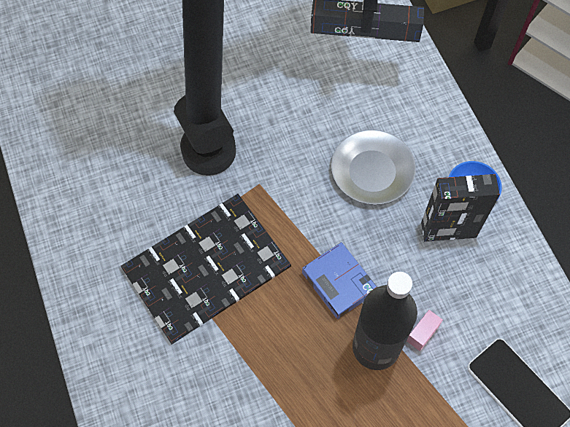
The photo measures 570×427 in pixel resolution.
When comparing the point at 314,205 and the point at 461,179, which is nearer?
the point at 461,179

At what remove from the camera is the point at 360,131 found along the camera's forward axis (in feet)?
4.662

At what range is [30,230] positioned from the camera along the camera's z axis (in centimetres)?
136.8

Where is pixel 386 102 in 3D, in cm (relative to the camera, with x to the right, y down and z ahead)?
(18.5, -20.2, 147.0)

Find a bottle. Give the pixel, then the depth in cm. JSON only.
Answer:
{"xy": [384, 323], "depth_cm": 108.0}

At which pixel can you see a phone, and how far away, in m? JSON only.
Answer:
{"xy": [518, 388], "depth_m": 1.246}

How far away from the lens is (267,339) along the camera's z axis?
4.225ft

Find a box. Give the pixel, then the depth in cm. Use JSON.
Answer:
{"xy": [459, 207], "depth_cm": 123.7}

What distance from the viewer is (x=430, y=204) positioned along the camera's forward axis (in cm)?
128.5

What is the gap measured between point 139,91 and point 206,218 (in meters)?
0.295

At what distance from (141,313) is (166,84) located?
0.440m

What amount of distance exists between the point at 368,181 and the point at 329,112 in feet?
0.509

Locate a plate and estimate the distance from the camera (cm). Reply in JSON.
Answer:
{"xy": [373, 167], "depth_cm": 141.1}

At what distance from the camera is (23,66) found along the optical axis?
1506 millimetres

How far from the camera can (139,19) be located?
1550mm

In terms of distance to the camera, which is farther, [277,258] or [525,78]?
[525,78]

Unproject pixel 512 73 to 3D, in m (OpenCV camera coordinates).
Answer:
(0.696, -0.427, 2.470)

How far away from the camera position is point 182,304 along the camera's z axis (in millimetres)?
1302

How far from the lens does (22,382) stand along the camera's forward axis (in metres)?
2.083

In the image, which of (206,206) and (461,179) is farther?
(206,206)

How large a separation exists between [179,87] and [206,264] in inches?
14.10
